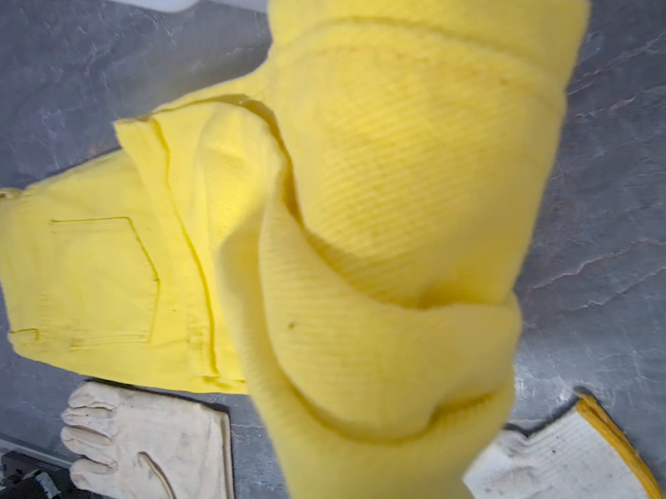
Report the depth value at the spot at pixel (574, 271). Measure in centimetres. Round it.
It's roughly 21 cm from the lens.
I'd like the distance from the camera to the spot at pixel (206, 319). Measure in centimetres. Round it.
Approximately 30 cm.
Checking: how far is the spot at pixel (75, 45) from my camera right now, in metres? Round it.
Maybe 0.38 m.
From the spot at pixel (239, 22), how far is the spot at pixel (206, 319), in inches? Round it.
9 in or so.
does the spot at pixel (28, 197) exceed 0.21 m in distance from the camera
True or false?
True
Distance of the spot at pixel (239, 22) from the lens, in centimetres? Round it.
It's 29 cm away.
